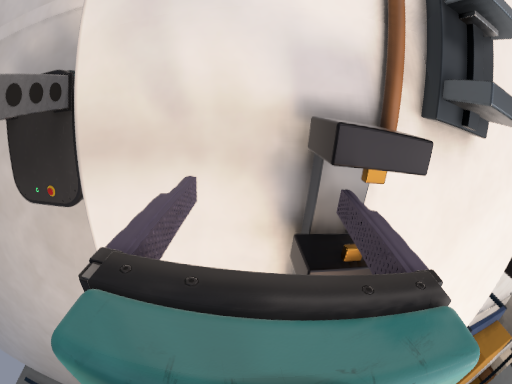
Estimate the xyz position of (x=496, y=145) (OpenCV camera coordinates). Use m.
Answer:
(0.493, -0.095, 0.299)

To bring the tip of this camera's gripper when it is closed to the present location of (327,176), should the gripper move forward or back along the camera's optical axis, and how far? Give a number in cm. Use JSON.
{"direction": "forward", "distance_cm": 5.4}

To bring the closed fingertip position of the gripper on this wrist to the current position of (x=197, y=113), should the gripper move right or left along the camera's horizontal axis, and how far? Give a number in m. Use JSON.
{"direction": "left", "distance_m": 0.078}

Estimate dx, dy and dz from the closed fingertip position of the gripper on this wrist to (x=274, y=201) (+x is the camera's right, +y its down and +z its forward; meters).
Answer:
(0.012, 0.009, 0.095)

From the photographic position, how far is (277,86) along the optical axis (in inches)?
9.90

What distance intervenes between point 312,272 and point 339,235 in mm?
87

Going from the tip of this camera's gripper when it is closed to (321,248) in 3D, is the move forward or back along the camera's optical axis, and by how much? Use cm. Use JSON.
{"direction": "forward", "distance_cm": 4.8}

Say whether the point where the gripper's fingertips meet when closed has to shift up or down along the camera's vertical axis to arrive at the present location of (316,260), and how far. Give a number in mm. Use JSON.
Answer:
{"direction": "down", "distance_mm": 68}

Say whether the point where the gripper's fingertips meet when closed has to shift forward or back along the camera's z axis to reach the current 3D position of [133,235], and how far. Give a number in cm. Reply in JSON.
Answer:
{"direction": "back", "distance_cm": 10.2}

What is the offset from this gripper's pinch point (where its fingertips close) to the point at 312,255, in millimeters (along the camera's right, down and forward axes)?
(49, 65, 34)

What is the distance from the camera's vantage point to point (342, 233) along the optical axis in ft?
0.960

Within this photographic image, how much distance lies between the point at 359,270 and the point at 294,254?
8.0 centimetres

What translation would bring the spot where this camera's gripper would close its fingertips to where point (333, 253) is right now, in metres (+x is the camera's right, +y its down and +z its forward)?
(0.075, 0.065, 0.039)

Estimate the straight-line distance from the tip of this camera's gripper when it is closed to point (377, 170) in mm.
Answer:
104

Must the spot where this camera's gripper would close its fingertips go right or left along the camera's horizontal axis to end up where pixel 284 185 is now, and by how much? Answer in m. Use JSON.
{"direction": "right", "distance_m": 0.025}

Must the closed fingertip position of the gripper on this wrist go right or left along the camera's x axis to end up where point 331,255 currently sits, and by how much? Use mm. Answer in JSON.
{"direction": "right", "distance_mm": 71}

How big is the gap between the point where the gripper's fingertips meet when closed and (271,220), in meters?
0.111

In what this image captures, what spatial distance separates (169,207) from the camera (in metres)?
0.142

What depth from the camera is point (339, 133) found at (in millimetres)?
171

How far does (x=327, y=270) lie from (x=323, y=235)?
0.224ft
